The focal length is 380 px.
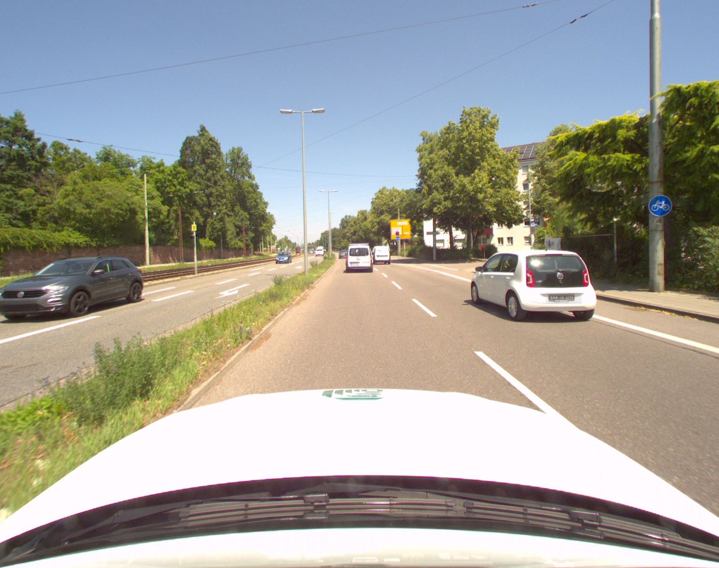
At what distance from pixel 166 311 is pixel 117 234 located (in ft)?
110

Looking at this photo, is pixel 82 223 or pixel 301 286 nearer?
pixel 301 286

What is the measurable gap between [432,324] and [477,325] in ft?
2.79

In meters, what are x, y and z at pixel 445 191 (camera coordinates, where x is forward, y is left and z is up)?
(36.46, -8.31, 8.96)

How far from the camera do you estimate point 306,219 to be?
19345mm

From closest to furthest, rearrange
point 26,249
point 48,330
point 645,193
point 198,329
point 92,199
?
1. point 198,329
2. point 48,330
3. point 645,193
4. point 26,249
5. point 92,199

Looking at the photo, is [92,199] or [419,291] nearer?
[419,291]

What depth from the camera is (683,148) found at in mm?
11317

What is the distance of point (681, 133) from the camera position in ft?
35.6

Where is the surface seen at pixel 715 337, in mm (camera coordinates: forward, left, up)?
(6498, -5828, -846)

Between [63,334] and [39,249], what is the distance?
27.1 meters

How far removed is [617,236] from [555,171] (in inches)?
132

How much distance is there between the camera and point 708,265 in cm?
1057

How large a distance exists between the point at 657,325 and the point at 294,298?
832 centimetres

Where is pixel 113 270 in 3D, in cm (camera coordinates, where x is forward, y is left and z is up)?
(1101, 737, 39)

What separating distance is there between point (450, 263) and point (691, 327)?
2620cm

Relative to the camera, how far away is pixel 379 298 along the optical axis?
11.6 meters

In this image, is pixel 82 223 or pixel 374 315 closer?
pixel 374 315

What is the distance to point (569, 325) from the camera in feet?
24.5

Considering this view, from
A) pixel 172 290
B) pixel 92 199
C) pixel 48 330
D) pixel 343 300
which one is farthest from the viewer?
pixel 92 199

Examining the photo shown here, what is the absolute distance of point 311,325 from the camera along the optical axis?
7.56 metres

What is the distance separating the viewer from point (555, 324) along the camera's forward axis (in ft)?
24.7

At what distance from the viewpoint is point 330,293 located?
42.6 feet
